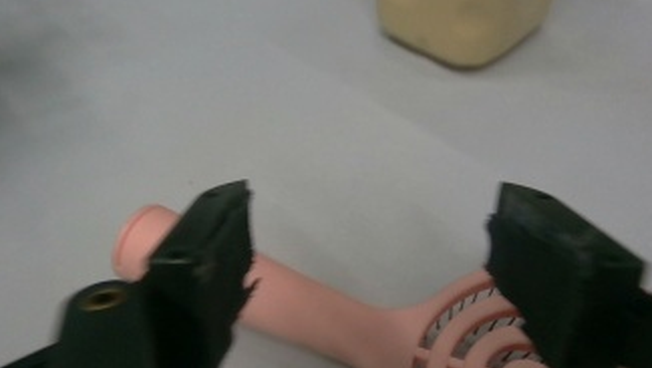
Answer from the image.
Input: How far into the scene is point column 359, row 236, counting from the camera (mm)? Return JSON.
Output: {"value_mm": 186}
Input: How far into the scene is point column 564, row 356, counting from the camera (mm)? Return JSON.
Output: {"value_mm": 73}
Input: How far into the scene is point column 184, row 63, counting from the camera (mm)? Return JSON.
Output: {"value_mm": 281}
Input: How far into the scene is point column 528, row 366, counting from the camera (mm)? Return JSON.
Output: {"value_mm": 116}
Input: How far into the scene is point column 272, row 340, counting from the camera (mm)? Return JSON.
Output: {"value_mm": 161}
